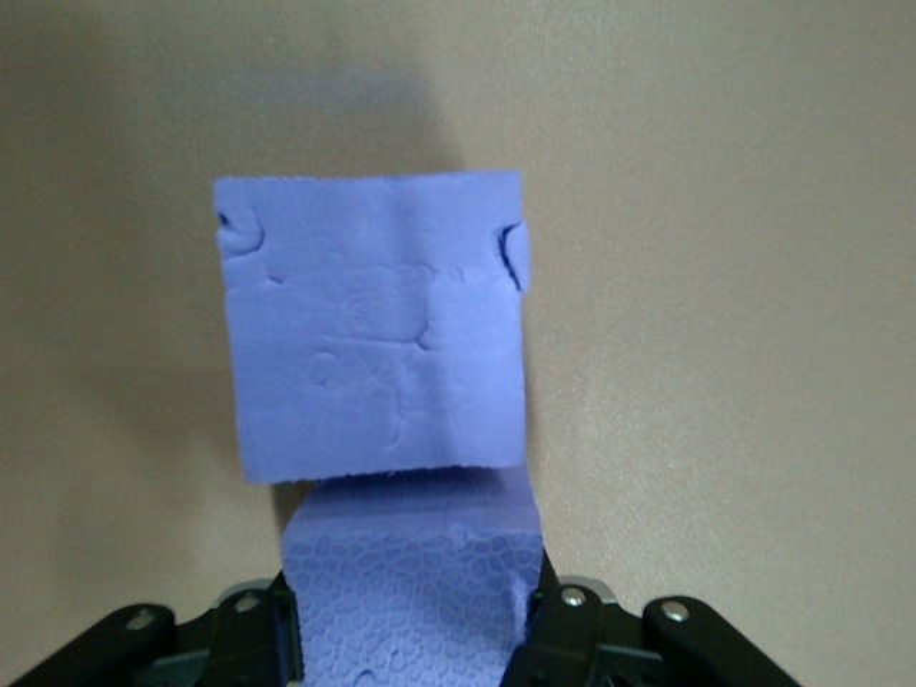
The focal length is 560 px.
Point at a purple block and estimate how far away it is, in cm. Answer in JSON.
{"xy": [412, 587], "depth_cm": 11.3}
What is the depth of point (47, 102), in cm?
16.1
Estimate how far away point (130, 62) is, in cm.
16.0
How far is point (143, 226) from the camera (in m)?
0.165
